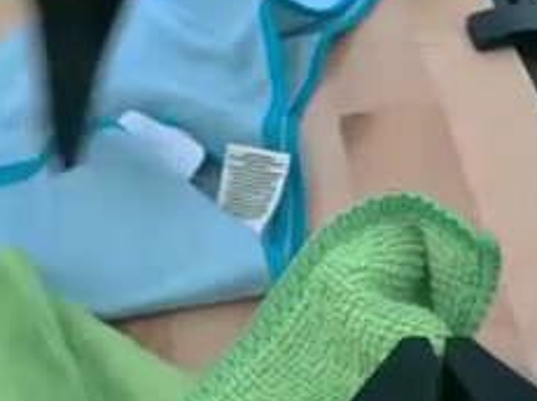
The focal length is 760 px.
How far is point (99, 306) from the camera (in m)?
0.267
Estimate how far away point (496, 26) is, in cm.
37.3
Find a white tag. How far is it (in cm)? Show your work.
Pixel: (253, 180)
Endpoints: (242, 220), (259, 150)
Size in the image = √((259 − 242)² + (220 − 150)²) = 72 px
Real size ≈ 2.8 cm
Distance = focal length × real size ÷ size in the image = 760 × 2.8 ÷ 72 = 29.6 cm
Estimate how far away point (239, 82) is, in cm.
34.0
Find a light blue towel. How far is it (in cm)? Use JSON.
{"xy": [236, 17], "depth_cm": 38.8}
